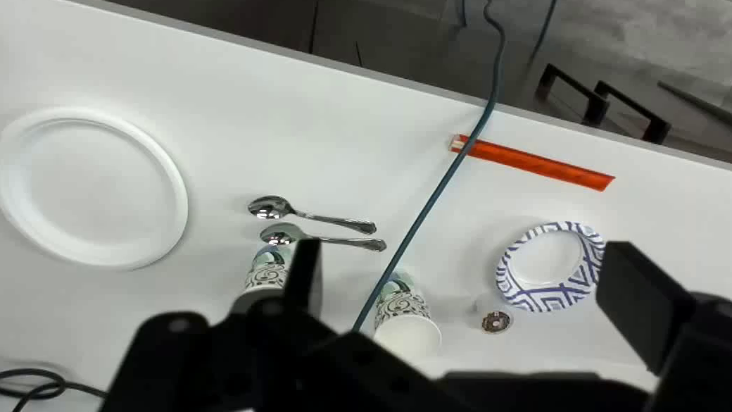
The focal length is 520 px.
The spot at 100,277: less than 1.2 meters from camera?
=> yes
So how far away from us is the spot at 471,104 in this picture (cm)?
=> 61.3 centimeters
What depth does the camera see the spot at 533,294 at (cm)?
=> 73.7 centimeters
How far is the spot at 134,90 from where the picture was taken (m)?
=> 0.576 meters
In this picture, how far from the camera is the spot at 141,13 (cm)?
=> 55.1 centimeters
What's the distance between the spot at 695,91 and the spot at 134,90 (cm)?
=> 158.1 centimeters
